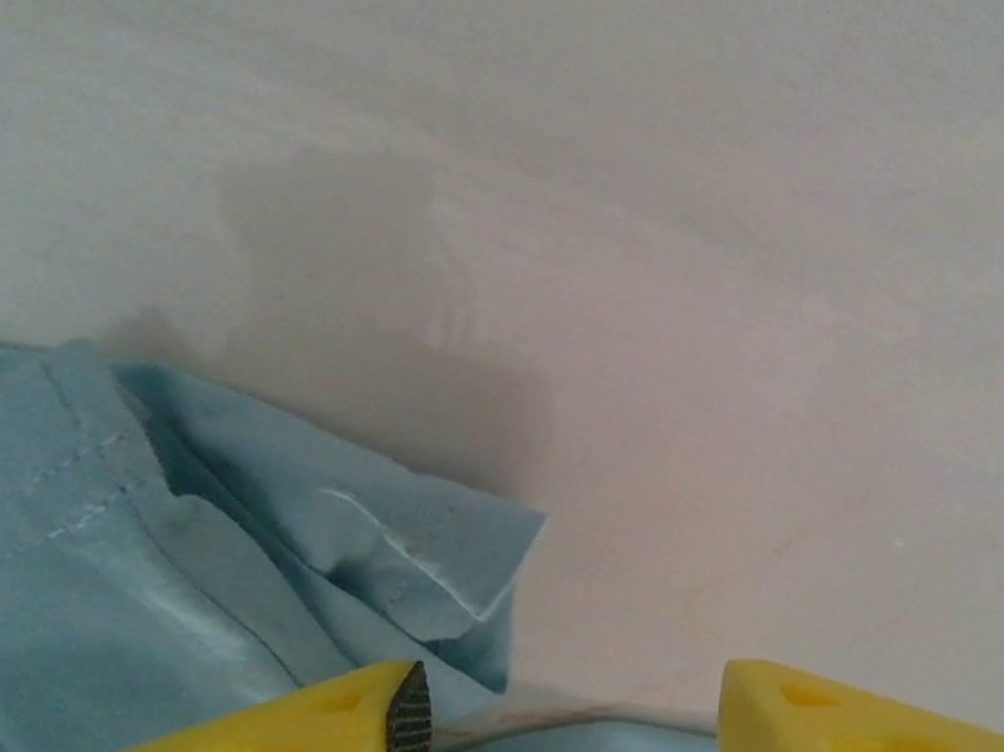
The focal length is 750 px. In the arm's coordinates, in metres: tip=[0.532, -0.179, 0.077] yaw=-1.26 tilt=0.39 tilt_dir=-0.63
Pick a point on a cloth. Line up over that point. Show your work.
Cloth: pixel (178, 554)
Where the gripper would land: (495, 565)
Error right in the image ≈ -0.050 m
Error up in the image ≈ 0.010 m
Image right, in the arm's axes = (cos(yaw), sin(yaw)) = (cos(-1.26), sin(-1.26)) = (0.306, -0.952)
Image up, in the arm's axes = (-sin(yaw), cos(yaw)) = (0.952, 0.306)
Move = error right × image right + error up × image up = -0.050 × (0.306, -0.952) + 0.010 × (0.952, 0.306) = (-0.006, 0.051) m
New position = tip + move = (0.532, -0.179) + (-0.006, 0.051) = (0.526, -0.128) m
Distance to move = √((-0.006)² + 0.051²) = 0.051 m
Lined up to begin with (within 0.02 m)? 0.051 ≥ 0.02, so no
